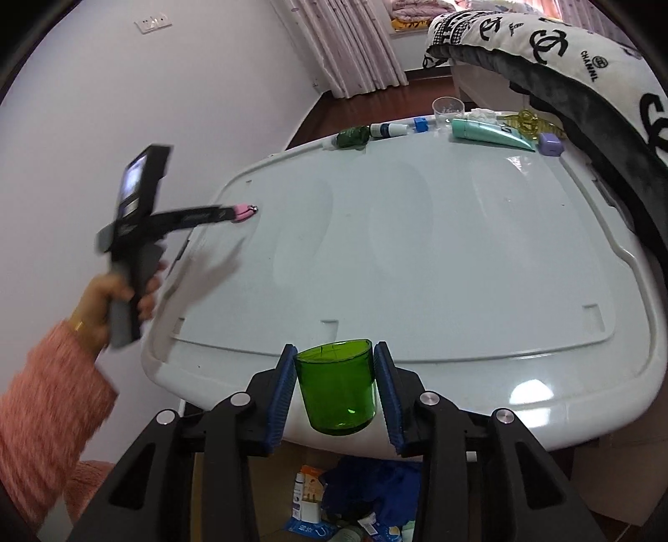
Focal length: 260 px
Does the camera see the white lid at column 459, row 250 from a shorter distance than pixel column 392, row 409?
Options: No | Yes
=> No
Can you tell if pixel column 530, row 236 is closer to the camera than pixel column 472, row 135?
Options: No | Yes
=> Yes
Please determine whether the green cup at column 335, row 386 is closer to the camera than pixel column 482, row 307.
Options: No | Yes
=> Yes
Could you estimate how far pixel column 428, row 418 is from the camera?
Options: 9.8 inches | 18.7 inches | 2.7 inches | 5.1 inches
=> 2.7 inches
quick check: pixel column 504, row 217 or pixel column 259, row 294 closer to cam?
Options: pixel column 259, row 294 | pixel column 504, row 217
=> pixel column 504, row 217
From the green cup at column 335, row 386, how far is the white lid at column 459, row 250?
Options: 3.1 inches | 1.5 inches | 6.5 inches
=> 6.5 inches
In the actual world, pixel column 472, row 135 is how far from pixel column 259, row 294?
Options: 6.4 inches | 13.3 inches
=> 13.3 inches
